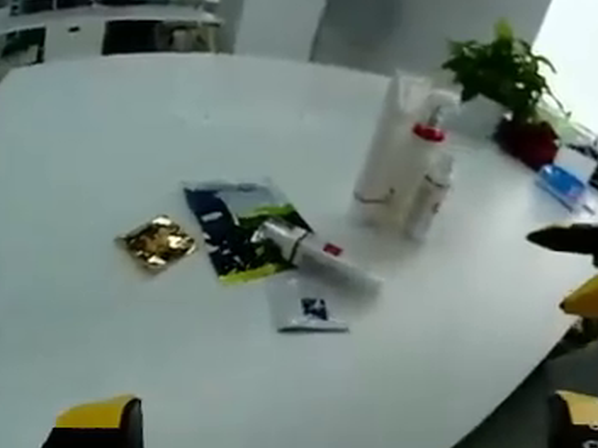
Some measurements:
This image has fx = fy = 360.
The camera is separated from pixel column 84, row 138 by 45.8 cm.
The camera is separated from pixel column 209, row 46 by 240.2 cm.
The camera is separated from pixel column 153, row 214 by 35.6 cm.
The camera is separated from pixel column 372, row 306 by 32.0 cm.
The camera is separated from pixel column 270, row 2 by 243.6 cm.
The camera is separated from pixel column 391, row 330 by 29.9 cm.
